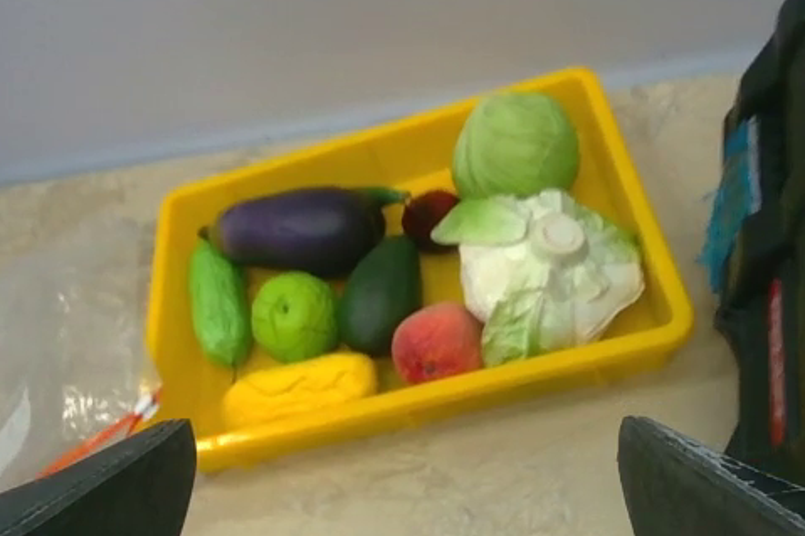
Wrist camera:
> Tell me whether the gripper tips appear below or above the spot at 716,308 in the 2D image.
below
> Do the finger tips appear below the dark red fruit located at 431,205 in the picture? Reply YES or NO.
YES
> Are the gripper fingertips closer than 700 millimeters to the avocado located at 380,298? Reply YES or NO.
YES
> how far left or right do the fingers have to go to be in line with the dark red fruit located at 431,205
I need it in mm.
22 millimeters right
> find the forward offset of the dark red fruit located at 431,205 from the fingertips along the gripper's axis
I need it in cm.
35.1 centimeters
